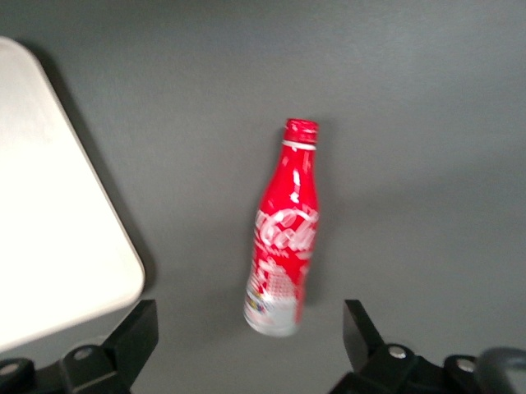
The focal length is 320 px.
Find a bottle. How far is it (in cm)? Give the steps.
Position in the image: (283, 235)
Opposite edges: (269, 335), (302, 120)
Apparent size = √((302 − 269)² + (335 − 120)²) = 218 px
Actual size ≈ 19.1 cm
Distance = focal length × actual size / apparent size = 320 × 19.1 / 218 = 28.0 cm
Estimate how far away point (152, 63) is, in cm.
27.8
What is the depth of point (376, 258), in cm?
30.6
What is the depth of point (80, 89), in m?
0.28
